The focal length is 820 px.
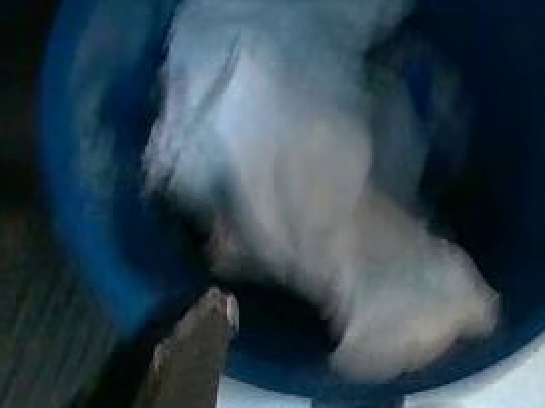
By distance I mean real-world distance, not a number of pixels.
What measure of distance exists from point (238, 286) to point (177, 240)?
0.148ft

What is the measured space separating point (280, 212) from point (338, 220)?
3.5cm

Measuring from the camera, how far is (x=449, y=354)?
0.415 metres

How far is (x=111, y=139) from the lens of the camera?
1.546 feet

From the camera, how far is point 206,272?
50.5 cm

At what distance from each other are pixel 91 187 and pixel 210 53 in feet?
0.413

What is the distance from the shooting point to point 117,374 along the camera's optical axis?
0.087 m

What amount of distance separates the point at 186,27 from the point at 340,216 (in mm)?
146

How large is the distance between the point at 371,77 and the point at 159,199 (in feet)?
0.519

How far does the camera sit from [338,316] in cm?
45.4

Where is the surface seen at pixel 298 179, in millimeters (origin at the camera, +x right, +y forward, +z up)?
(17, 493, 14)

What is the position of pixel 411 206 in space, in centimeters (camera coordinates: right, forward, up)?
(9.2, 53.4, -0.1)

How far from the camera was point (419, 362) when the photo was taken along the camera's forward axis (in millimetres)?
416

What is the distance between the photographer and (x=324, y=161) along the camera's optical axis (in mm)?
498

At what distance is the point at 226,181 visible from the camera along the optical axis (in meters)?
0.489

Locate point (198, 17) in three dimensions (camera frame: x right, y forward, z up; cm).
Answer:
(-4.3, 50.6, 11.3)

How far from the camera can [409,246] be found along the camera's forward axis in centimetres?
48.5

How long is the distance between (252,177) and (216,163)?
0.023 metres
